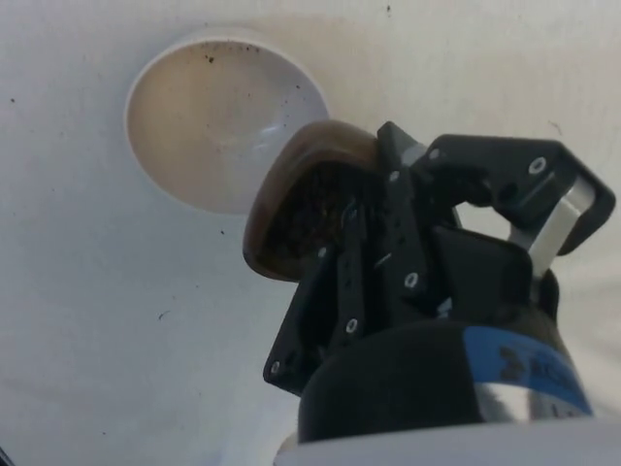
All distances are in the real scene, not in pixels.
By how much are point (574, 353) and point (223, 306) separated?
1.119ft

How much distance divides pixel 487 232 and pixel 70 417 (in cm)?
46.8

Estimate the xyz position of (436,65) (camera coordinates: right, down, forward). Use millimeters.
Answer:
(77, -111, 371)

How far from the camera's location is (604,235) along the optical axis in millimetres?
471

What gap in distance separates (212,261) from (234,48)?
186mm

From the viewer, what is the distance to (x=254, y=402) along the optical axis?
61.7cm

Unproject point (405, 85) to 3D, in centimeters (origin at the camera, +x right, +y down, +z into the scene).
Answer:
(5.9, -10.1, 37.9)

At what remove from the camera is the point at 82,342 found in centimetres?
54.5

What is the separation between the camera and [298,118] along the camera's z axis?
0.379m

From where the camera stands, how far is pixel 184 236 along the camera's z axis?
461mm

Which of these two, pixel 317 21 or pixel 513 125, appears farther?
pixel 513 125

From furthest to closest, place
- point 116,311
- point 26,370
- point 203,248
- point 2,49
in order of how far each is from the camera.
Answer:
1. point 26,370
2. point 116,311
3. point 203,248
4. point 2,49

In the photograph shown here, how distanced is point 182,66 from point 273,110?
62 millimetres

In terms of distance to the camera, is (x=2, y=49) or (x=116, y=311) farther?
(x=116, y=311)

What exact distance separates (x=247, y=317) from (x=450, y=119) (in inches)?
9.82

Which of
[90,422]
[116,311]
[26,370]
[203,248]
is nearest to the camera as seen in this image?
[203,248]

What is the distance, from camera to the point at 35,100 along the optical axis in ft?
1.248

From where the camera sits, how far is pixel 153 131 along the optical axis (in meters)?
0.355

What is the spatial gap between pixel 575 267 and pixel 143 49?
37.5 cm

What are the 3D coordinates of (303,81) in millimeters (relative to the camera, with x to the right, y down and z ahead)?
(-6, -98, 357)

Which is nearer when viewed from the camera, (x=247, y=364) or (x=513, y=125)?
(x=513, y=125)

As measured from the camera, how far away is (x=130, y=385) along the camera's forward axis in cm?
59.3

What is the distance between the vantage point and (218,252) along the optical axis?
47.4cm
